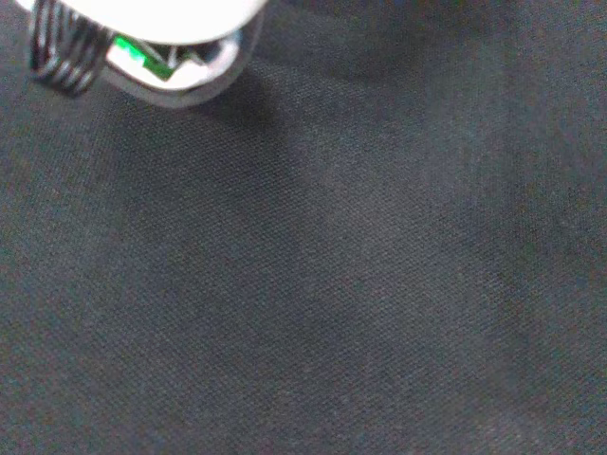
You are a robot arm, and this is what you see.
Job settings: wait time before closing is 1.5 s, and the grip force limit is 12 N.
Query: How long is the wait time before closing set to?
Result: The wait time before closing is set to 1.5 s.
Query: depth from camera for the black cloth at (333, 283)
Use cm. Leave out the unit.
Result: 11.6
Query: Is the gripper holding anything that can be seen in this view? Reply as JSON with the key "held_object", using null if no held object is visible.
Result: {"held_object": null}
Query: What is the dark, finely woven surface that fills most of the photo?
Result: It looks like a dark cloth or fabric.
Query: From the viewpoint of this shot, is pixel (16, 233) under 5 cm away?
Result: No
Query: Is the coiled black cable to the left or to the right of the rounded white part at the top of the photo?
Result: The coiled black cable is to the left of the rounded white part.
